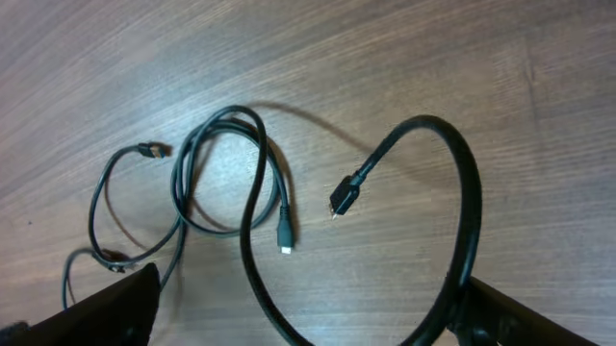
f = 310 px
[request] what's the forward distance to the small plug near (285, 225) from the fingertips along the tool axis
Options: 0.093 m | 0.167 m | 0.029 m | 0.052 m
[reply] 0.167 m
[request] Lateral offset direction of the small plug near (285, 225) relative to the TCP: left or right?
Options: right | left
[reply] left
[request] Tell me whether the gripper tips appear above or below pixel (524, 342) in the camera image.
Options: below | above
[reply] above
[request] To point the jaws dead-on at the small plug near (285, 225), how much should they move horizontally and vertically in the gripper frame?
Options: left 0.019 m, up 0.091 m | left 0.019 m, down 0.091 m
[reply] left 0.019 m, down 0.091 m
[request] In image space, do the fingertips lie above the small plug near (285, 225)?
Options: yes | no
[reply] no
